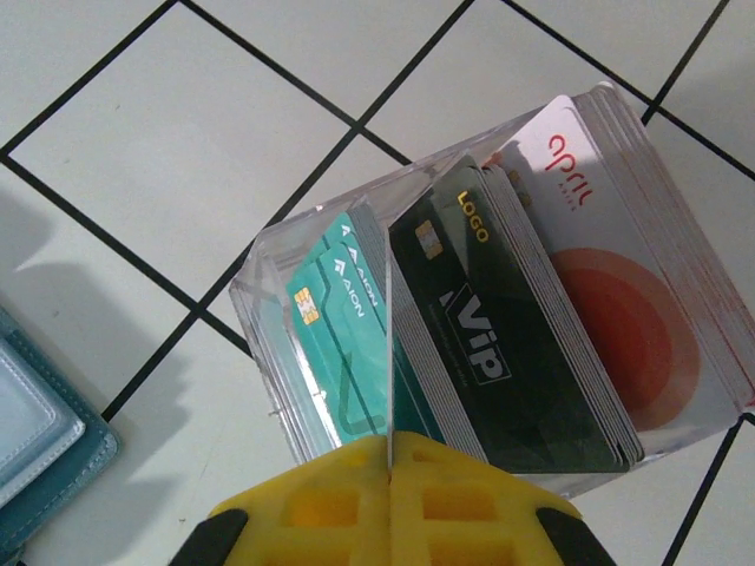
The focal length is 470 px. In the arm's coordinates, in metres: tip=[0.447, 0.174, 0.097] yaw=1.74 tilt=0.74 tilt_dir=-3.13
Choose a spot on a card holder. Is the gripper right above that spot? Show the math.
Card holder: pixel (83, 462)
Where the gripper would land: (355, 439)
Error right in the picture ≈ -0.092 m
Error up in the picture ≈ -0.006 m
Picture right, in the arm's axes = (cos(yaw), sin(yaw)) = (cos(1.74), sin(1.74)) = (-0.168, 0.986)
Picture up, in the arm's axes = (-sin(yaw), cos(yaw)) = (-0.986, -0.168)
Move = error right * picture right + error up * picture up = -0.092 * (-0.168, 0.986) + (-0.006) * (-0.986, -0.168) = (0.021, -0.090) m
Goal = tip + move = (0.447, 0.174) + (0.021, -0.090) = (0.468, 0.084) m
Length of the move = sqrt(0.021^2 + (-0.090)^2) = 0.092 m
Lined up (within 0.02 m)? 0.092 >= 0.02, so no
